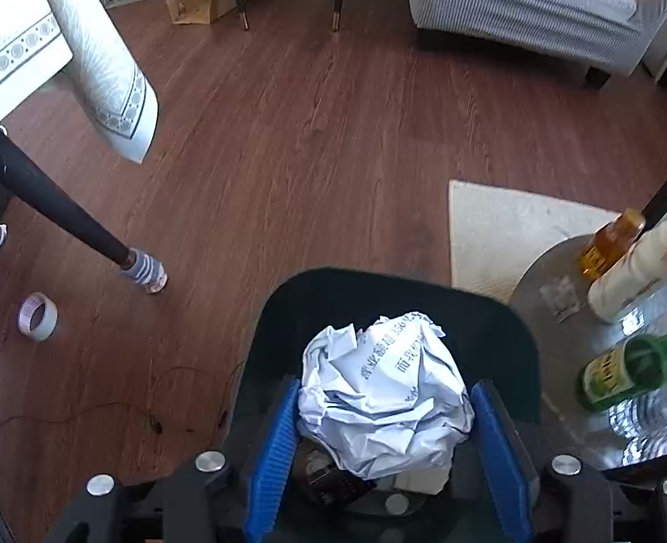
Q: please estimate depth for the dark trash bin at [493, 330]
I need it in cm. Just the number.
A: 32
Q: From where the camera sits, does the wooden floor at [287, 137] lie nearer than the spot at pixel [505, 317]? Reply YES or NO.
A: NO
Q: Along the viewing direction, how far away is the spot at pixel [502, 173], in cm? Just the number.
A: 74
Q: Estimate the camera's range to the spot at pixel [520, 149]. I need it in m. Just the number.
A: 0.78
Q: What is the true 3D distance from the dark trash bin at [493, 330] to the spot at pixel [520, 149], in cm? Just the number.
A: 63
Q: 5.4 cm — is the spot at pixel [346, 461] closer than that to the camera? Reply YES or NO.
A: NO
